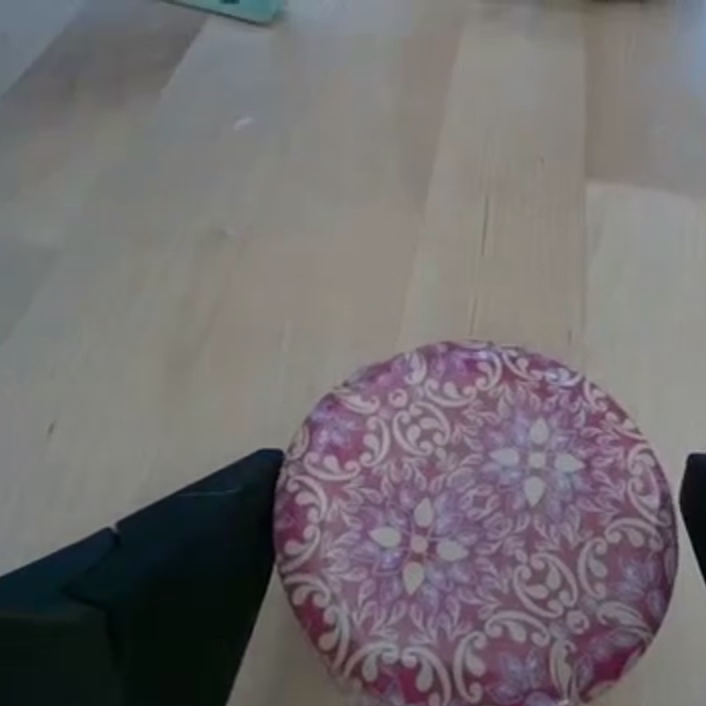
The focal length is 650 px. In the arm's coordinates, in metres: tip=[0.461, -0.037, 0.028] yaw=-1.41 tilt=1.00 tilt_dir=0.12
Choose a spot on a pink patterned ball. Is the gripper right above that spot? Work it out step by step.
Pink patterned ball: at (473, 525)
Where the gripper would land: (481, 479)
Error right in the picture ~ -0.003 m
Error up in the picture ~ -0.014 m
Picture right, in the arm's axes = (cos(yaw), sin(yaw)) = (cos(-1.41), sin(-1.41)) = (0.160, -0.987)
Picture up, in the arm's axes = (-sin(yaw), cos(yaw)) = (0.987, 0.160)
Move = error right * picture right + error up * picture up = -0.003 * (0.160, -0.987) + (-0.014) * (0.987, 0.160) = (-0.014, 0.001) m
New position = tip + move = (0.461, -0.037) + (-0.014, 0.001) = (0.447, -0.036) m
Distance to move = sqrt((-0.014)**2 + 0.001**2) = 0.014 m
Lined up (within 0.02 m)? 0.014 < 0.02, so yes
